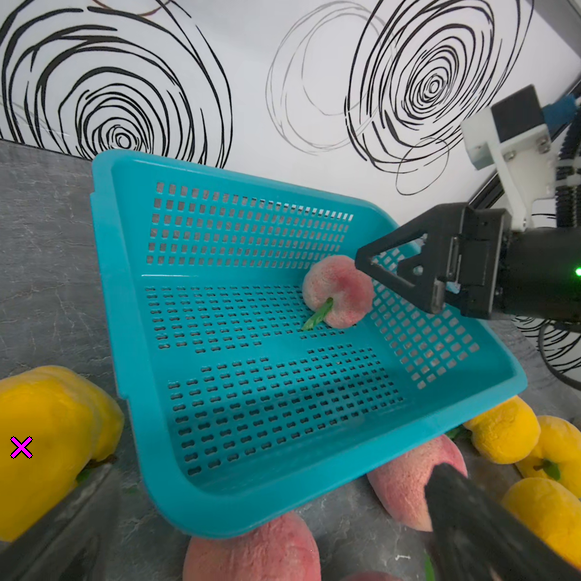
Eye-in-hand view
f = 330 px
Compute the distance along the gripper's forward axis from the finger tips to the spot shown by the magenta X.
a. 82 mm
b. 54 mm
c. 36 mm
c
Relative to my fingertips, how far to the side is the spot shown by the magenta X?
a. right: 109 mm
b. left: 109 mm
b
